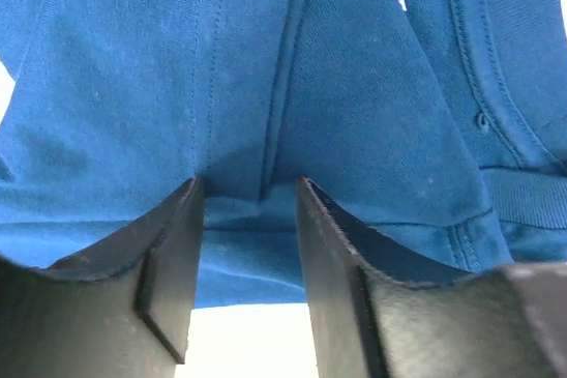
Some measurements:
In gripper-forward terms, how far away is the navy cloth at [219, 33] from the tips? (in millimetres) Roughly is fine. Don't use digits.
twenty-two millimetres

In which direction and by how much should the end effector translate sideways to align with the navy cloth? (in millimetres) Roughly is fine. Don't use digits.
nine millimetres to the left

